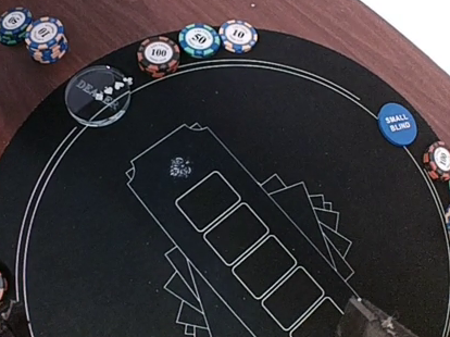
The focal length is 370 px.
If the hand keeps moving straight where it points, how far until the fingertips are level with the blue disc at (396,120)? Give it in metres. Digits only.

0.255

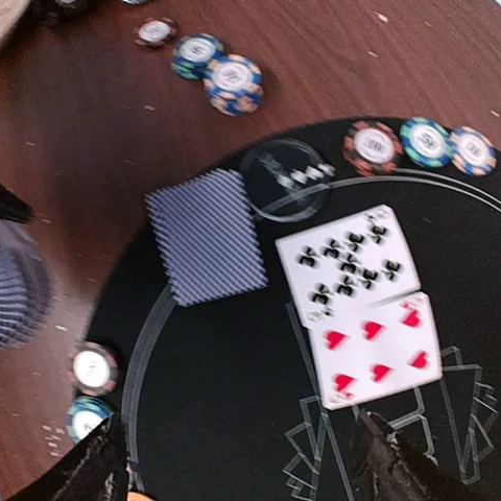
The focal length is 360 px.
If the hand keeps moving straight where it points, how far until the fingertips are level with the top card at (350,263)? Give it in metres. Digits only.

0.145

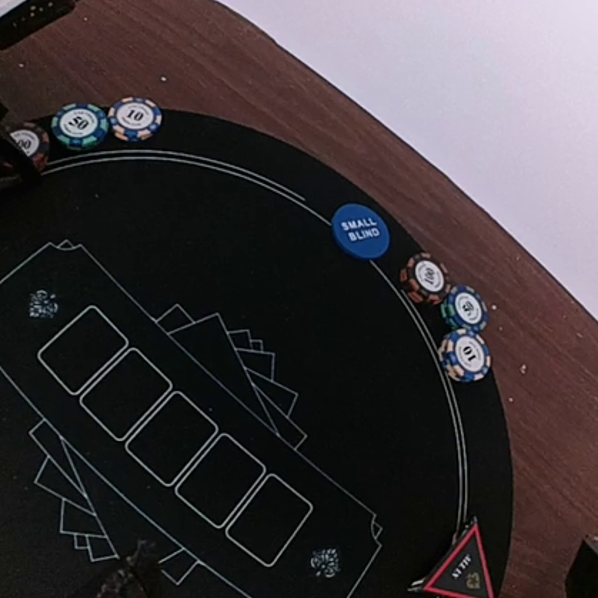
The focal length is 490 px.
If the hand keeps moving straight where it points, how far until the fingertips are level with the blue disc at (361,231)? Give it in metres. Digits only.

0.298

